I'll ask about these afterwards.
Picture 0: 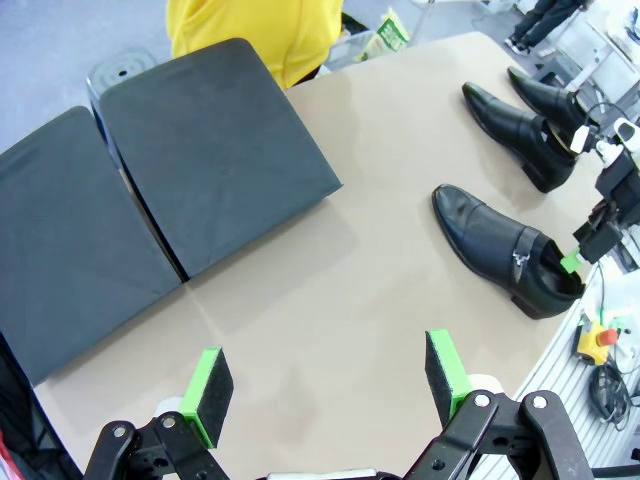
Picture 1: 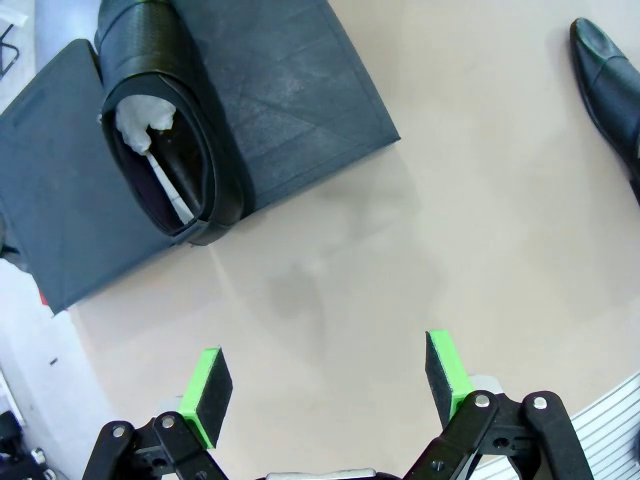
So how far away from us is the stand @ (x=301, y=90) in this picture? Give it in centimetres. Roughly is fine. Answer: 29 cm
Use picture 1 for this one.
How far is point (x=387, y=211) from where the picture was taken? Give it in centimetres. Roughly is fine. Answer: 36 cm
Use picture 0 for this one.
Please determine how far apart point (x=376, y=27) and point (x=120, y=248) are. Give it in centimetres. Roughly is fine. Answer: 236 cm
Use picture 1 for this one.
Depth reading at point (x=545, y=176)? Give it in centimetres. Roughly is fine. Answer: 34 cm
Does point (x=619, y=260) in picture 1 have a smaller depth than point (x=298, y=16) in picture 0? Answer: yes
